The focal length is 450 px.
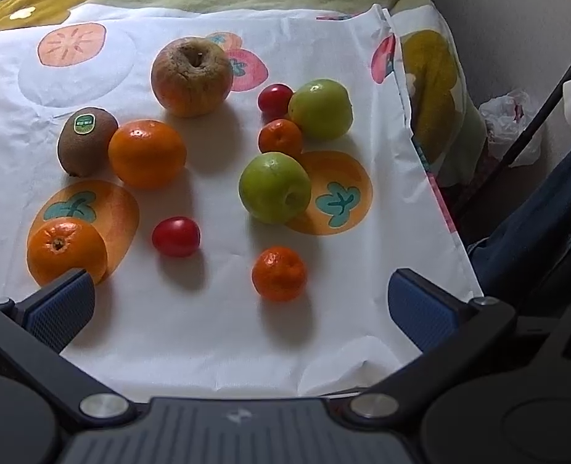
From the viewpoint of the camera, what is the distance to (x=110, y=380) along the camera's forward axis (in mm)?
285

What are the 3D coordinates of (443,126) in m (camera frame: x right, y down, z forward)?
(0.264, -0.168, 0.718)

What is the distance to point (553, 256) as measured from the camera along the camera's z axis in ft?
1.19

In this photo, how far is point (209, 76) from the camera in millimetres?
359

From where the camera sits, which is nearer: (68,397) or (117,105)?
(68,397)

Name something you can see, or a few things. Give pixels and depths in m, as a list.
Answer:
- large apple [192,77]: 0.353 m
- cloth [201,327]: 0.313 m
- small tangerine [281,137]: 0.364 m
- kiwi [84,141]: 0.336 m

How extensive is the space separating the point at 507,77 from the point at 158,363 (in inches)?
35.85

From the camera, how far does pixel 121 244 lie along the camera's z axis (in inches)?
13.21

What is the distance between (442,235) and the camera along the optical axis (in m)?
0.31

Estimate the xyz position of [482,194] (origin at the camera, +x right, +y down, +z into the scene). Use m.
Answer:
(0.349, -0.056, 0.759)

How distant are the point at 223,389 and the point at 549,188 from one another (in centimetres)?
31.6

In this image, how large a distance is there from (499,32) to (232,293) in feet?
2.88

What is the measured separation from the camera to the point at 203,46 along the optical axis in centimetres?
36.6

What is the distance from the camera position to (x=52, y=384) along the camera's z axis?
6.2 cm

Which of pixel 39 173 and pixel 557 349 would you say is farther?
pixel 39 173

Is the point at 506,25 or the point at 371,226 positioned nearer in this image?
the point at 371,226

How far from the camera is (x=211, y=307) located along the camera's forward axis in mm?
322

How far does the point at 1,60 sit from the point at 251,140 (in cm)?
30.7
